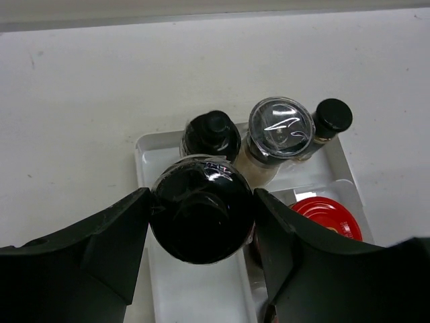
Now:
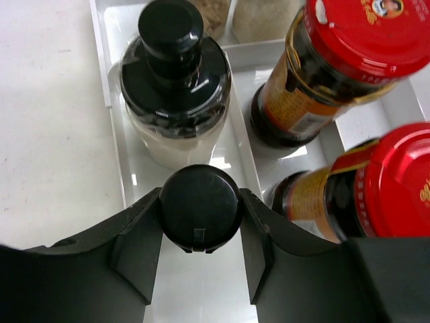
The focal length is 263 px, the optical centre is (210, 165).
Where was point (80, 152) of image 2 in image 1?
hidden
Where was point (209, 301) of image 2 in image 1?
out of view
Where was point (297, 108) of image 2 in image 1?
hidden
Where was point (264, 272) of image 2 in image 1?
on the gripper
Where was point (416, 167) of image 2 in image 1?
out of view
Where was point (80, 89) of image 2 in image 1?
hidden
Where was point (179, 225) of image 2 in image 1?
moved
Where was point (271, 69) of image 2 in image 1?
hidden
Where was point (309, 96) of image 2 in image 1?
hidden
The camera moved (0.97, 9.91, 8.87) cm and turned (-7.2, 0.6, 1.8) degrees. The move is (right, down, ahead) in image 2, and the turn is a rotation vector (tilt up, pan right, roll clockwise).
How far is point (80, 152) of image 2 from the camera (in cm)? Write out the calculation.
In image 1: hidden, so can't triangulate
Depth by eye ≈ 23.2 cm
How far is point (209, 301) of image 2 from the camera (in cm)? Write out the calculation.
In image 1: out of view, so can't triangulate
Depth by eye ≈ 21.5 cm
